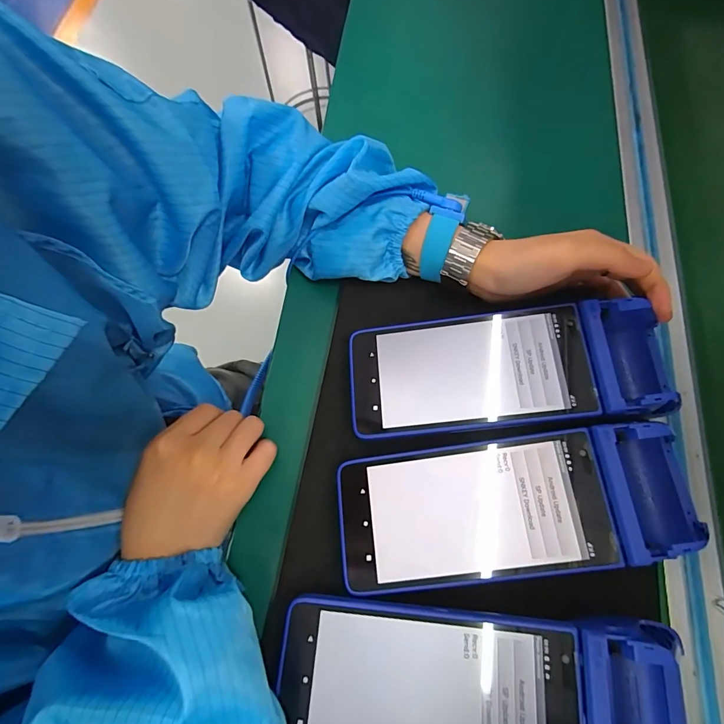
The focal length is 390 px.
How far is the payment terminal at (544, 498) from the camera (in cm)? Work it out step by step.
Edges: (340, 529), (687, 486)
True size ≈ 21.7 cm
Size in pixels = √((687 − 340)² + (529 − 486)²) = 350 px
Distance from the camera = focal length × true size / size in pixels = 390 × 21.7 / 350 = 24.2 cm
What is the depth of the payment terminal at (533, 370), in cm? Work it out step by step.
Edges: (350, 379), (662, 355)
True size ≈ 22.7 cm
Size in pixels = √((662 − 350)² + (379 − 355)²) = 313 px
Distance from the camera = focal length × true size / size in pixels = 390 × 22.7 / 313 = 28.3 cm
